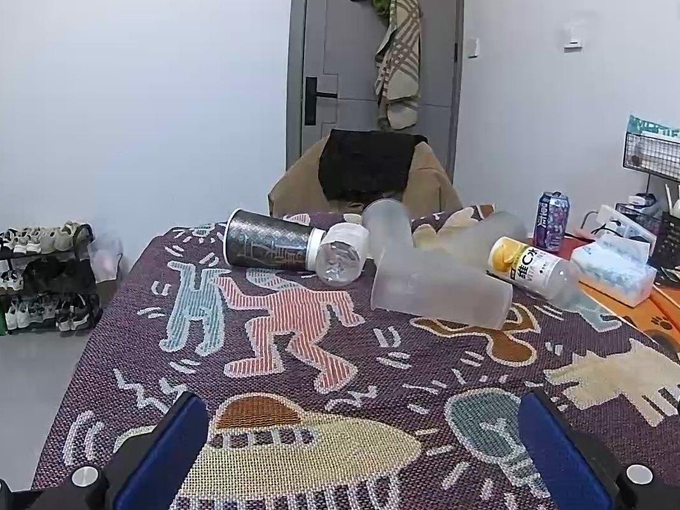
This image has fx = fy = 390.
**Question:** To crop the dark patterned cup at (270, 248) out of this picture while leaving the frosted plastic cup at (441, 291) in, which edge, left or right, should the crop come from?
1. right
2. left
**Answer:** 2.

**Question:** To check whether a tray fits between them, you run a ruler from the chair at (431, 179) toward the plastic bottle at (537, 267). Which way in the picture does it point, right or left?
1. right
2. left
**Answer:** 1.

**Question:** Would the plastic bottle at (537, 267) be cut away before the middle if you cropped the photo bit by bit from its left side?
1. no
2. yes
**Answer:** 1.

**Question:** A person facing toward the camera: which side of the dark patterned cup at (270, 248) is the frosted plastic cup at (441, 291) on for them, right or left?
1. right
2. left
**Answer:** 2.

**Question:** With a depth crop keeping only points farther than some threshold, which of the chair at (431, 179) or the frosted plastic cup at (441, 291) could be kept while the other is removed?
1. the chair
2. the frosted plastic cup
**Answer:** 1.

